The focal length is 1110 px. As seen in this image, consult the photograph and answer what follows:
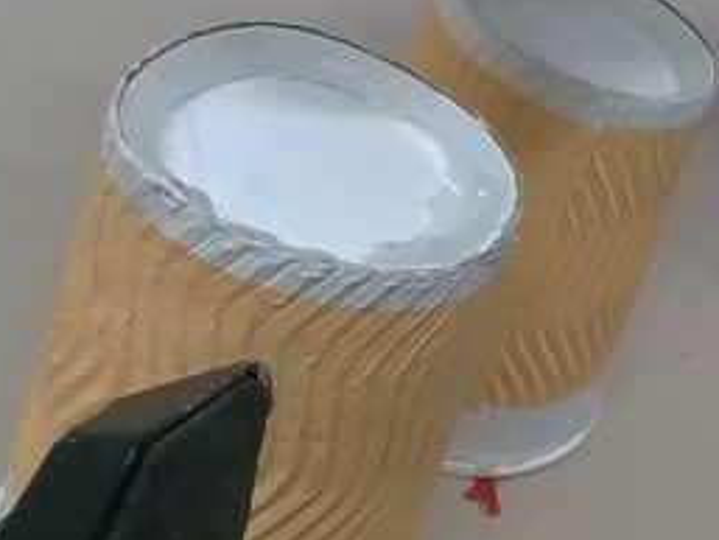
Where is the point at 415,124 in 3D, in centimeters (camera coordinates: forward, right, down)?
(16.3, 0.8, -2.1)

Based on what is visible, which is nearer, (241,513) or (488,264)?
(241,513)

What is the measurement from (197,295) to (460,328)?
36 mm

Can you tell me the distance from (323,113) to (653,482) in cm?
13.3

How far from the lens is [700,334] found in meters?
0.289

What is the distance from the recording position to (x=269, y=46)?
0.161 meters

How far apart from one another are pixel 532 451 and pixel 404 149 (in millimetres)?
101

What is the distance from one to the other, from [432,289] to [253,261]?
2.3 centimetres

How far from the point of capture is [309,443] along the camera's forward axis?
0.147 m

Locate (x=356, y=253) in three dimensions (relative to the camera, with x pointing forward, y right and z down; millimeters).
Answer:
(135, 0, -2)

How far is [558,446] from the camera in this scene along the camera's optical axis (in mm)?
239

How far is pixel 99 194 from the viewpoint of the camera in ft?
0.464

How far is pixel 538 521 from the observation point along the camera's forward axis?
0.746 feet

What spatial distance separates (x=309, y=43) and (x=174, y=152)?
0.033 metres

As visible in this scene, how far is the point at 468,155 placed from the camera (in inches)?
6.25

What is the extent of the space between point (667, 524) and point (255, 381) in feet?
0.528

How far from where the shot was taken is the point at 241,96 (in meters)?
0.155

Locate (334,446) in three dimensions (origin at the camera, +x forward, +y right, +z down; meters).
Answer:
(0.148, -0.003, 0.024)

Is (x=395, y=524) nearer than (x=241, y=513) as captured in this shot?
No

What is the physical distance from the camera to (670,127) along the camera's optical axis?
20.0cm
